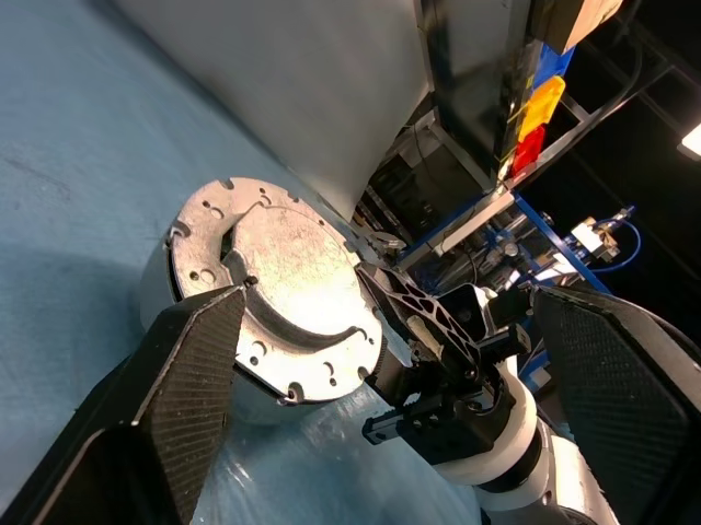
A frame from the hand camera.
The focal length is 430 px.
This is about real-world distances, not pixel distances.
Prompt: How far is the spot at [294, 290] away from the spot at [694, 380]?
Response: about 12.3 cm

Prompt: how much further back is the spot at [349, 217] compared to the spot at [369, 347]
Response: about 88.6 cm

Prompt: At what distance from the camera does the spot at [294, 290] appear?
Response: about 16.2 cm

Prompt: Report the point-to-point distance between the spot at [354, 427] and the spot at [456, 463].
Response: about 9.3 cm

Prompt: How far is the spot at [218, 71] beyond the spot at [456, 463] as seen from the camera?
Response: about 39.5 cm

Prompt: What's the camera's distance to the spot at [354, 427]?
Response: about 28.4 cm

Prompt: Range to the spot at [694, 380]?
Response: about 6.2 cm

